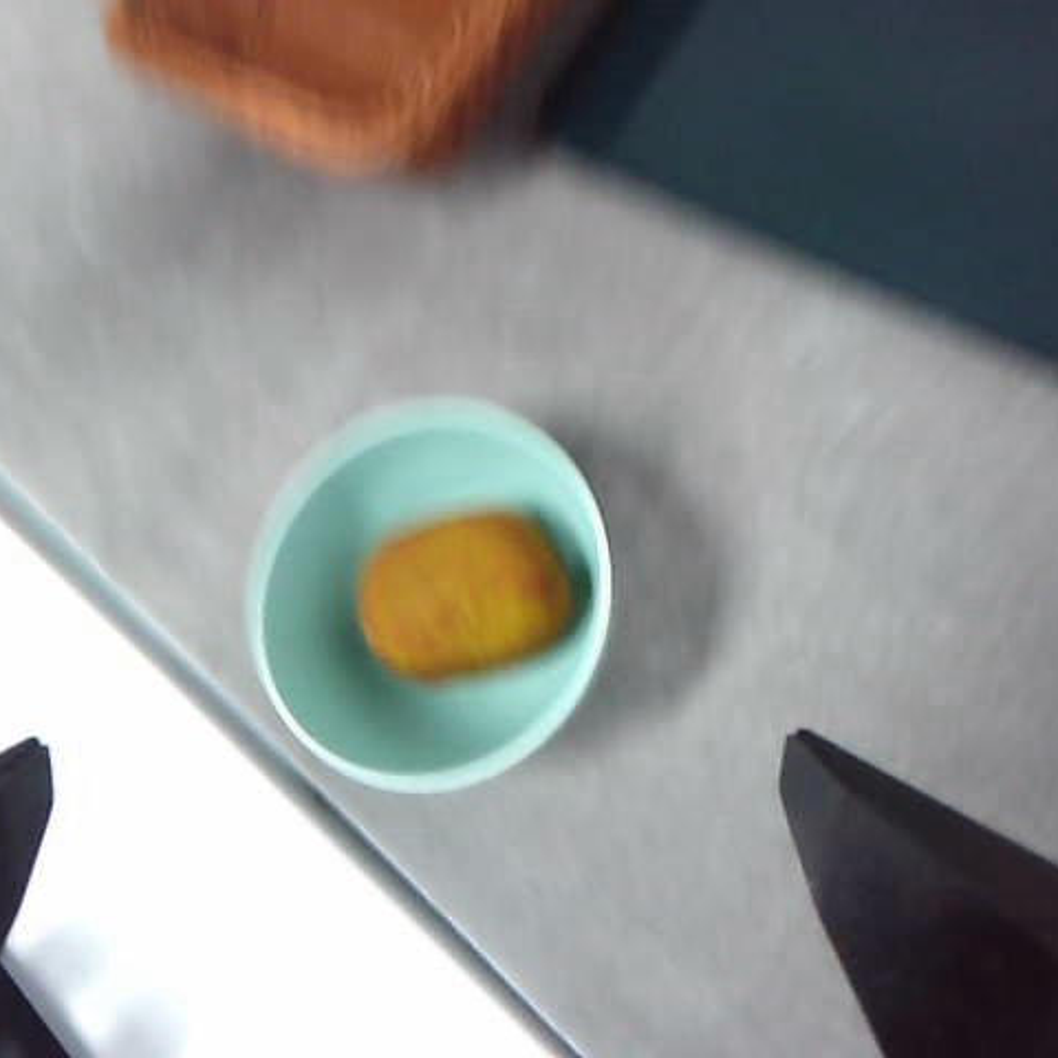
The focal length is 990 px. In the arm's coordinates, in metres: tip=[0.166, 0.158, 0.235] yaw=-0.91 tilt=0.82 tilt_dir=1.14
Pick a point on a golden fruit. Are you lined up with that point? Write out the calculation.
Golden fruit: at (466, 591)
Where the gripper would land if lowered straight down: (718, 834)
Gap right in the picture ≈ -0.061 m
Gap up in the picture ≈ 0.069 m
Picture right, in the arm's axes = (cos(yaw), sin(yaw)) = (cos(-0.91), sin(-0.91)) = (0.614, -0.790)
Picture up, in the arm's axes = (-sin(yaw), cos(yaw)) = (0.790, 0.614)
Move = gap right * picture right + gap up * picture up = -0.061 * (0.614, -0.790) + 0.069 * (0.790, 0.614) = (0.017, 0.091) m
Goal = tip + move = (0.166, 0.158) + (0.017, 0.091) = (0.183, 0.249) m
Length of the move = sqrt(0.017^2 + 0.091^2) = 0.093 m
Lined up (within 0.02 m)? 0.093 >= 0.02, so no
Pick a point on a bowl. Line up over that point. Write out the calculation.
Bowl: at (322, 684)
Where the gripper would land if lowered straight down: (718, 834)
Gap right in the picture ≈ -0.115 m
Gap up in the picture ≈ 0.045 m
Picture right, in the arm's axes = (cos(yaw), sin(yaw)) = (cos(-0.91), sin(-0.91)) = (0.614, -0.790)
Picture up, in the arm's axes = (-sin(yaw), cos(yaw)) = (0.790, 0.614)
Move = gap right * picture right + gap up * picture up = -0.115 * (0.614, -0.790) + 0.045 * (0.790, 0.614) = (-0.035, 0.118) m
Goal = tip + move = (0.166, 0.158) + (-0.035, 0.118) = (0.131, 0.276) m
Length of the move = sqrt((-0.035)^2 + 0.118^2) = 0.123 m
Lined up to begin with (within 0.02 m)? 0.123 >= 0.02, so no
